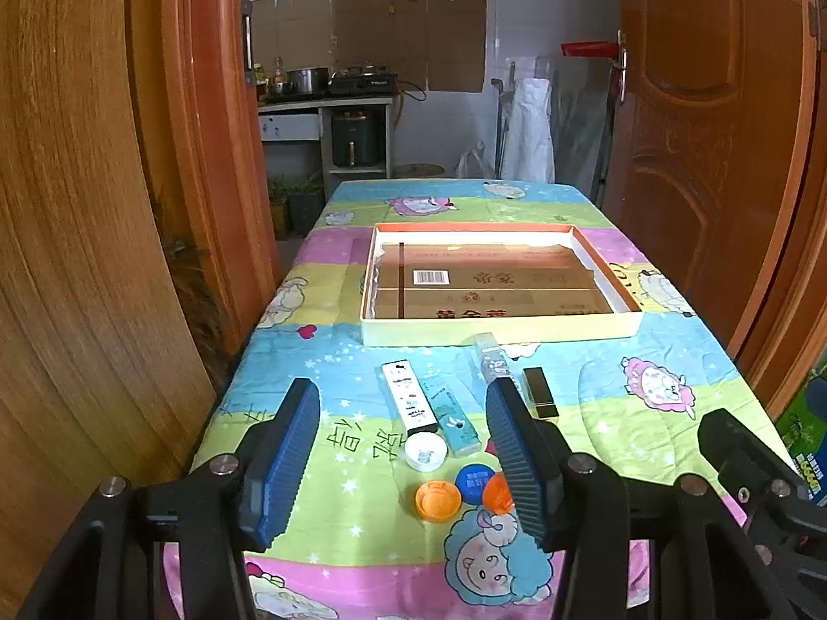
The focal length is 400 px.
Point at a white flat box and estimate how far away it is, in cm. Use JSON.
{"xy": [407, 394], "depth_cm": 32.3}
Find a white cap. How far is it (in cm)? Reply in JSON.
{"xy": [426, 450], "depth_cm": 27.3}
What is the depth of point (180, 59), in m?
0.254
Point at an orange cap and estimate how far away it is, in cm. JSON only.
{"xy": [438, 500], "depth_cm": 23.8}
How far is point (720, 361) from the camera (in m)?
0.342
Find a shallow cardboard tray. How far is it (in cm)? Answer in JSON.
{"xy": [499, 330], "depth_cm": 37.7}
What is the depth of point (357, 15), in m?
1.913
